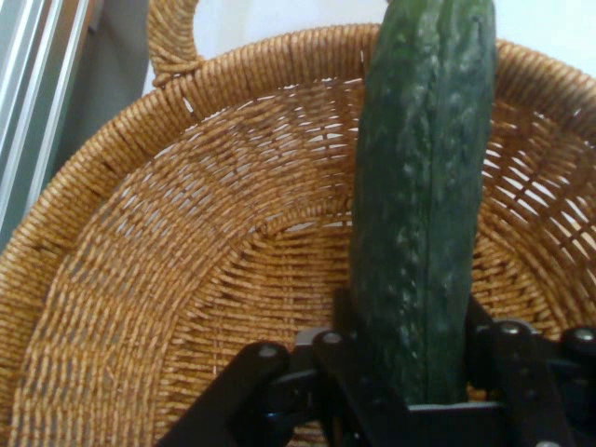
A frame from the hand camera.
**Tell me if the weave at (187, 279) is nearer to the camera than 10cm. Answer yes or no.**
No.

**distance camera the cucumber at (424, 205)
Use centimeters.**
14.7cm.

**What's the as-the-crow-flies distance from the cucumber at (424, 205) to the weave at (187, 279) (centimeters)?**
13.6cm.

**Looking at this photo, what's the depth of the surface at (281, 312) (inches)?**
9.6in.

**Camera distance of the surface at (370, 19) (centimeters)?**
29.3cm.

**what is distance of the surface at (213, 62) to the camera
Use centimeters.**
20.6cm.

